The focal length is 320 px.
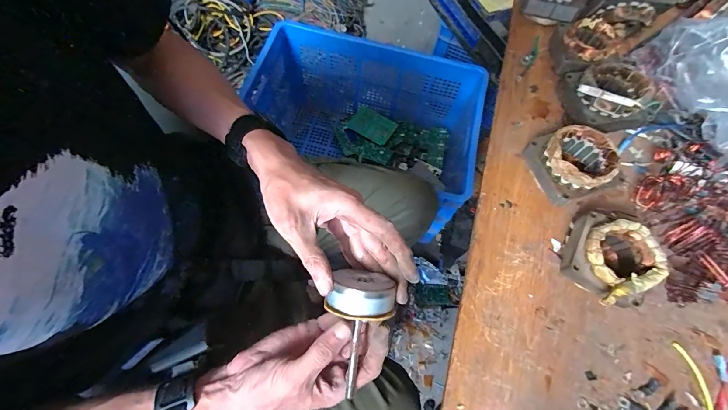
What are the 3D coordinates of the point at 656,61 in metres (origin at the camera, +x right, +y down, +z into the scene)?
(0.375, -0.183, 0.416)

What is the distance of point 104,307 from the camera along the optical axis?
0.291 meters

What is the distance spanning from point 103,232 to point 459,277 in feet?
3.128

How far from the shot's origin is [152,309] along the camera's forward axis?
0.398 metres

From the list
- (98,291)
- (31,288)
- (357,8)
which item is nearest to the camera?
(31,288)

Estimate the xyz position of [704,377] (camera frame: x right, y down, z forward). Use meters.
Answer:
(0.332, 0.168, 0.317)

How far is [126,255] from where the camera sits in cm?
29.3

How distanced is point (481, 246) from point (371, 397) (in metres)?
0.269

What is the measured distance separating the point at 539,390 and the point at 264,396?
0.257 meters

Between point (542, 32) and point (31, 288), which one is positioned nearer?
point (31, 288)

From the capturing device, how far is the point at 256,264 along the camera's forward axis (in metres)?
0.469

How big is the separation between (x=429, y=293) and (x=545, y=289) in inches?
27.86

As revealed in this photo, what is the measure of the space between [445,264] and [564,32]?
0.761m

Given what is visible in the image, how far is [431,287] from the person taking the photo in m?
1.029

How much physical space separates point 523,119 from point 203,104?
0.388 meters

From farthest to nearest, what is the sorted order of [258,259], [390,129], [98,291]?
[390,129], [258,259], [98,291]

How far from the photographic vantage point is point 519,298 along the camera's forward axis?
0.344m

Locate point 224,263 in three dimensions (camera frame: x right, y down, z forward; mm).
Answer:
(-192, 81, 449)

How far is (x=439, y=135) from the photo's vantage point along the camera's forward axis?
113.7cm

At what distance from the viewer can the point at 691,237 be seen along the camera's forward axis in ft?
1.125

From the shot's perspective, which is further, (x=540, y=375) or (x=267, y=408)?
(x=540, y=375)

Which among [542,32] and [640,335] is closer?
[640,335]

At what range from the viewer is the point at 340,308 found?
0.876ft
